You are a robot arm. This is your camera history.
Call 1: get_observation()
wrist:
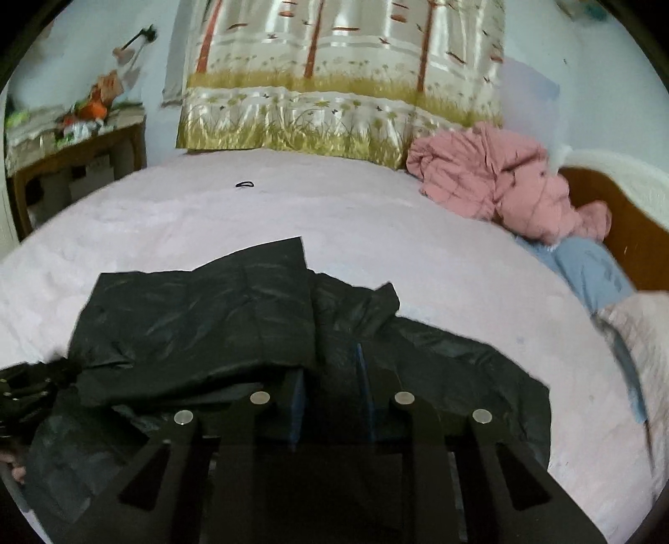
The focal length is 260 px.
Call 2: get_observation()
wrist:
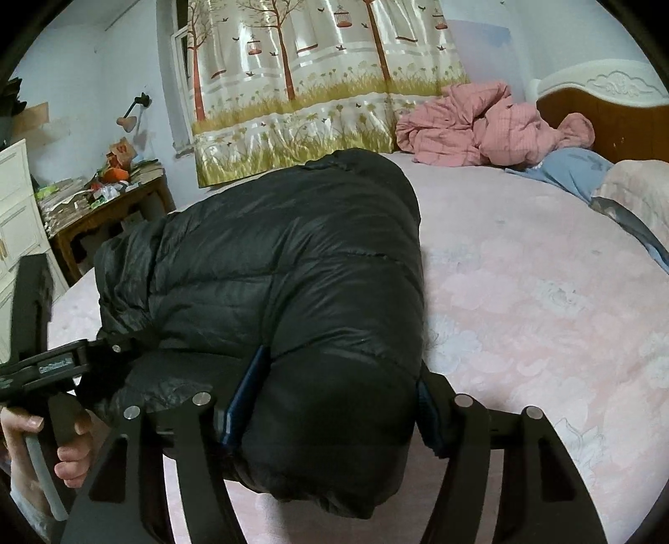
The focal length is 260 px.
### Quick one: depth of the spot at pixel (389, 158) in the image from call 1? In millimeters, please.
1022

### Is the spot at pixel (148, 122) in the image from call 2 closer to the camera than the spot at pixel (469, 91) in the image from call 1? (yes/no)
No.

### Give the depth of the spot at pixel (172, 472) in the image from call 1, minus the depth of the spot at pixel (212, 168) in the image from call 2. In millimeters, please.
-1171

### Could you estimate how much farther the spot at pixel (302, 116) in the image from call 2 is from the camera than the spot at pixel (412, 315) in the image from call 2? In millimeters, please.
1013

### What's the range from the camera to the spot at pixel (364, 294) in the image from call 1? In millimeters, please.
309

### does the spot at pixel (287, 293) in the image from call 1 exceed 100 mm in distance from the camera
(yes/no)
Yes.

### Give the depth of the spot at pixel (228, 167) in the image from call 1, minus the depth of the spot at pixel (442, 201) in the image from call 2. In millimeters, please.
333

